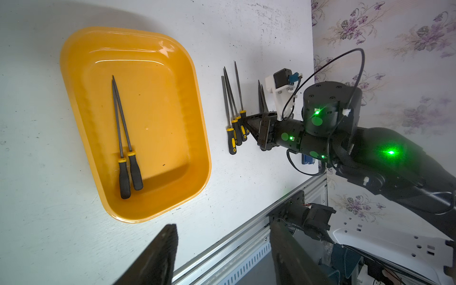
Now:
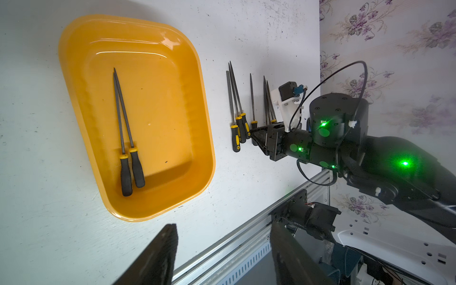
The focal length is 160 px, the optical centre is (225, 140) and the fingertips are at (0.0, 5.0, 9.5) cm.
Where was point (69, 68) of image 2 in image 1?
[69, 77]
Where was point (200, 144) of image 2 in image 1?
[196, 147]
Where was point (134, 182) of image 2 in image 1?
[132, 185]
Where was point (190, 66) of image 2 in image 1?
[186, 72]
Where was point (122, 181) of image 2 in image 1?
[121, 184]
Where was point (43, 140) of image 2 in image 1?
[44, 145]
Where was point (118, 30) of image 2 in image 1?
[117, 40]
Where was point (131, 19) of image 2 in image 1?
[130, 30]
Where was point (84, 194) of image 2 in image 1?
[84, 197]
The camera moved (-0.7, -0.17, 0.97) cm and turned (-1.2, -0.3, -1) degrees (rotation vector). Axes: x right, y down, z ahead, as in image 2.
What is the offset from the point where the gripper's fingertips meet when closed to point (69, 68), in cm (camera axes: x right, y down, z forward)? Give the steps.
Same point in image 1: (69, 77)
Lens distortion: small
Corrected for the turn = (69, 77) rotated by (1.2, 0.3, 1) degrees = (70, 71)
Disparity in y = 71 - 68 = 3 px, too small to triangulate
Depth by eye ≈ 17.0 cm
Right of the camera ≈ -16.6 cm
Down from the camera ≈ -7.2 cm
Offset = (right, down, depth) - fingertips = (-16.6, -7.2, 17.0) - (0.0, 5.0, 9.5) = (-16.6, -12.2, 7.5) cm
Between the fingers? no
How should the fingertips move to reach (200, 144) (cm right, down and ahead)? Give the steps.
Same point in image 1: (196, 147)
Lens distortion: small
Corrected for the turn = (196, 147) rotated by (1.2, 0.3, 1) degrees = (197, 143)
Disparity in x = 197 - 200 = -3 px, too small to triangulate
Depth by eye ≈ 30.3 cm
Right of the camera = (x - centre x) * depth / focal length = (200 - 225) * 30.3 / 160 = -4.7 cm
Down from the camera = (y - centre y) * depth / focal length = (144 - 140) * 30.3 / 160 = 0.8 cm
Offset = (right, down, depth) - fingertips = (-4.7, 0.8, 30.3) - (0.0, 5.0, 9.5) = (-4.7, -4.2, 20.8) cm
Between the fingers? no
